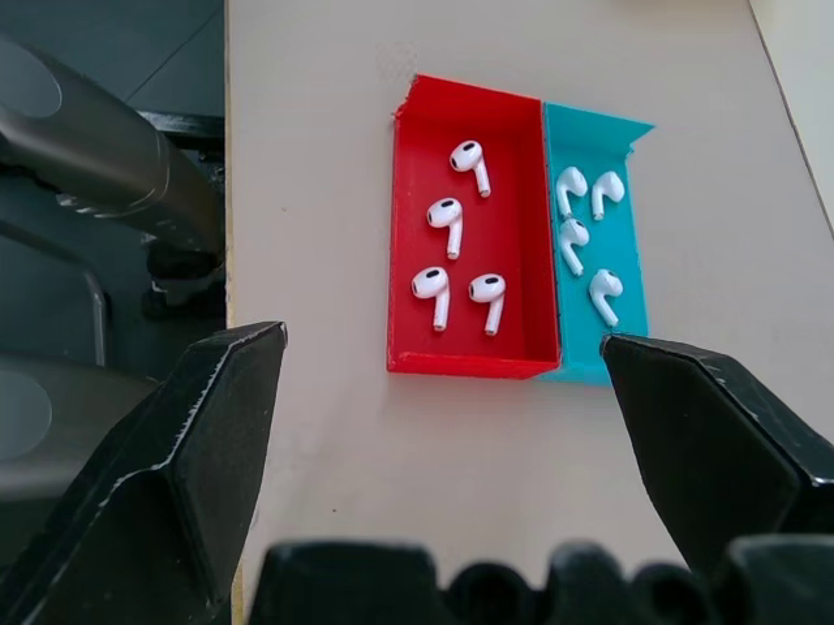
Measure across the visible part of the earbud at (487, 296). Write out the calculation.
Physical span: about 3.1 cm
Endpoints: (487, 274), (487, 335)
Span in the image = 335 - 274 = 61 px
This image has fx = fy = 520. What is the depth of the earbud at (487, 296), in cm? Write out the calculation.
Distance = focal length * physical span / span in the image = 520 * 3.1 / 61 = 26.4 cm
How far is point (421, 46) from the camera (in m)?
0.309
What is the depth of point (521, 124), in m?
0.288
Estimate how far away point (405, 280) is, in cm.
25.9
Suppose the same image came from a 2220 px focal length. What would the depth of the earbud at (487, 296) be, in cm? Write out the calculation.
Distance = focal length * physical span / span in the image = 2220 * 3.1 / 61 = 112.8 cm
